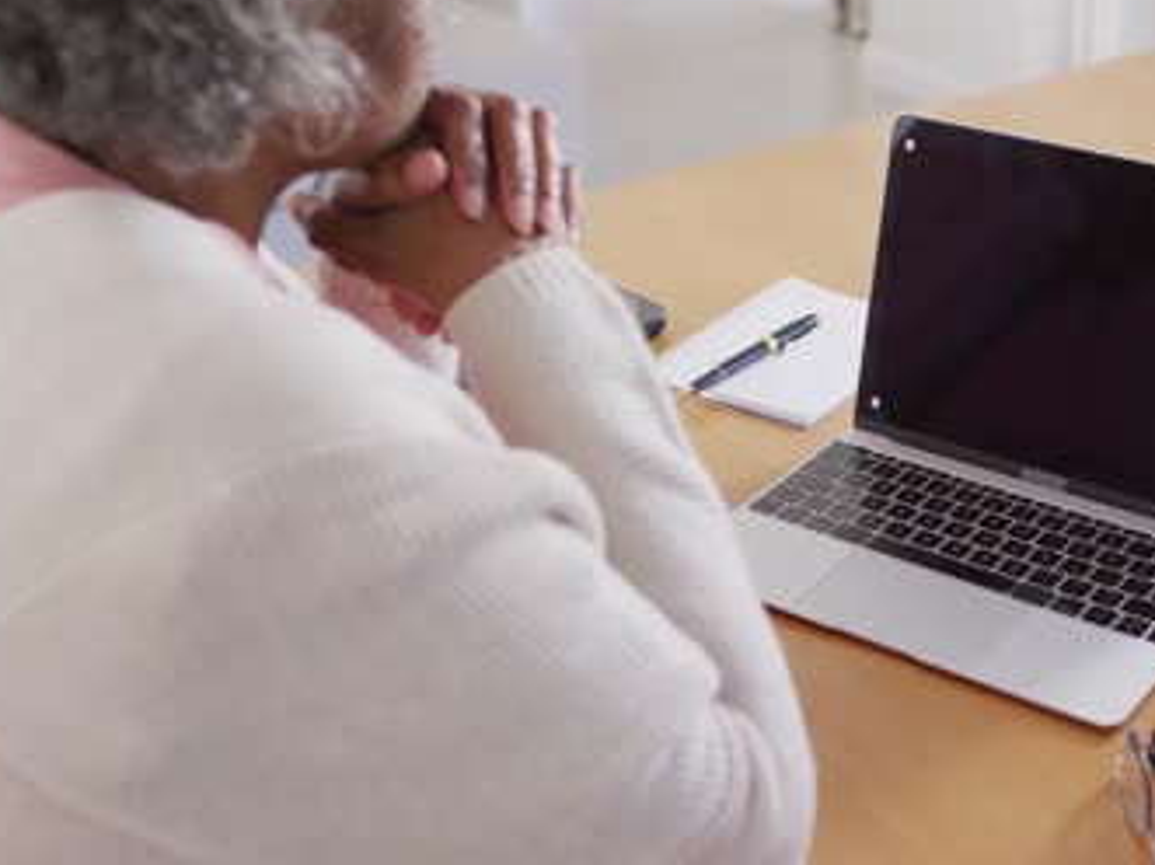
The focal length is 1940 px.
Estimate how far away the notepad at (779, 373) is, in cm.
139.6
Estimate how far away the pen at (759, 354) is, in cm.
139.6
